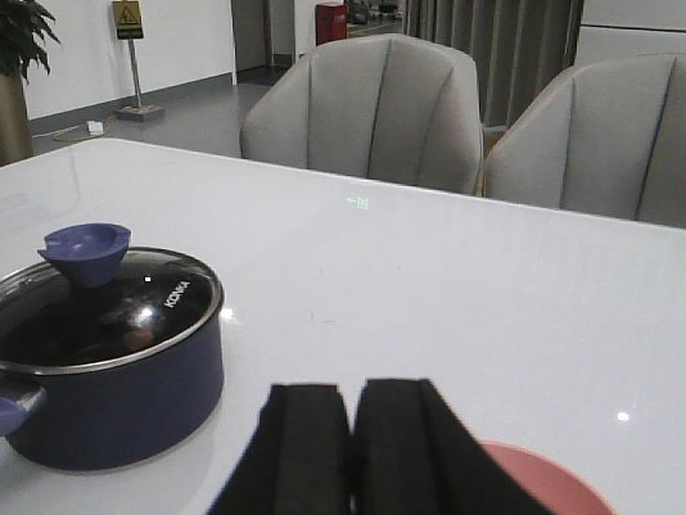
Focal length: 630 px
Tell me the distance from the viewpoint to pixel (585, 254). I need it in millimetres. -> I'd estimate 734 mm.
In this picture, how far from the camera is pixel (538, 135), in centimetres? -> Close to 108.2 cm.
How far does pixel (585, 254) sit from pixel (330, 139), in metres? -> I get 0.676 m.
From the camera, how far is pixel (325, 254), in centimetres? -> I'd say 73.1 cm.
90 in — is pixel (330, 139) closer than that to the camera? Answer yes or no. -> Yes.
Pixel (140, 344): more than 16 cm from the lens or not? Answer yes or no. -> Yes.
